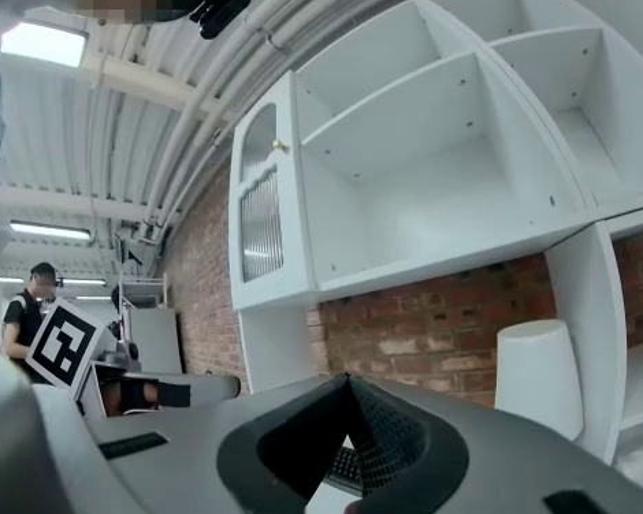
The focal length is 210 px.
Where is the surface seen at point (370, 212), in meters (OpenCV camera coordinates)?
(0.137, -0.129, 0.573)

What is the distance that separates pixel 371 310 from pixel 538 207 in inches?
19.86

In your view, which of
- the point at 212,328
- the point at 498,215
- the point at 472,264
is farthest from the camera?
the point at 212,328

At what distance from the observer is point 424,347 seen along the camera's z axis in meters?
0.49

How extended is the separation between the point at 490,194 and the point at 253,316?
67.0cm

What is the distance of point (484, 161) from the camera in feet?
1.25

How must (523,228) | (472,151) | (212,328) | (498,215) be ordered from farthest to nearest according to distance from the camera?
(212,328) > (472,151) > (498,215) > (523,228)

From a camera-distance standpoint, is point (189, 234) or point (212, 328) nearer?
point (212, 328)

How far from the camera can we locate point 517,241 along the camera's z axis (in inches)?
6.74

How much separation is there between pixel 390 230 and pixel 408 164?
19.0cm

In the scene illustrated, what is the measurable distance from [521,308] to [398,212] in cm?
39.5

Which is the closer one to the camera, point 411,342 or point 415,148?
point 415,148

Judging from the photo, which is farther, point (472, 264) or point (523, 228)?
point (472, 264)

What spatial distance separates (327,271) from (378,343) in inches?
13.60

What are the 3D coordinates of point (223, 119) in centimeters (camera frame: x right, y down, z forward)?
(-67.8, -93.0, 123.0)

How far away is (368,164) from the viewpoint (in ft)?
1.67

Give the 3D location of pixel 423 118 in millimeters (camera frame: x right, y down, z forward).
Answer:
(205, -301, 363)

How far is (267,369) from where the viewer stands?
1.715 ft

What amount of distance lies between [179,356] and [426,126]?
2.77m

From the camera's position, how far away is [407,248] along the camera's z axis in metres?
0.49

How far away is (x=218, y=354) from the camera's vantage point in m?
1.34

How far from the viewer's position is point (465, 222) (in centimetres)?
40.3

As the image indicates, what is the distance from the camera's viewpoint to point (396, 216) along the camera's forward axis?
0.52m
